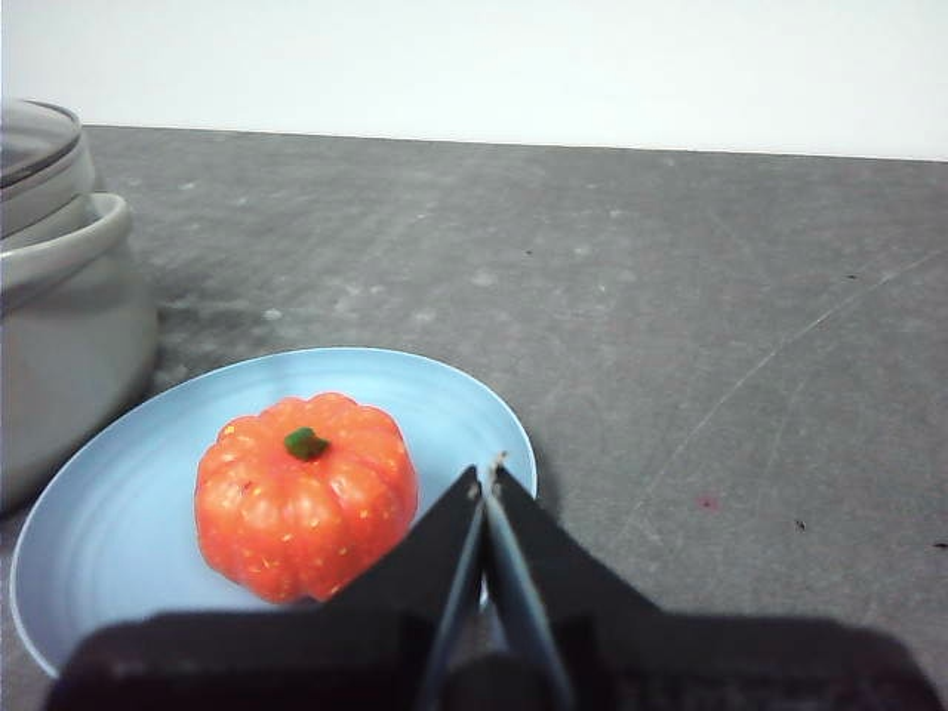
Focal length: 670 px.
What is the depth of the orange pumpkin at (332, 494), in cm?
23.2
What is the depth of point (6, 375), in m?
0.260
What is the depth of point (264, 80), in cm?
80.1
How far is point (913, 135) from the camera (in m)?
0.644
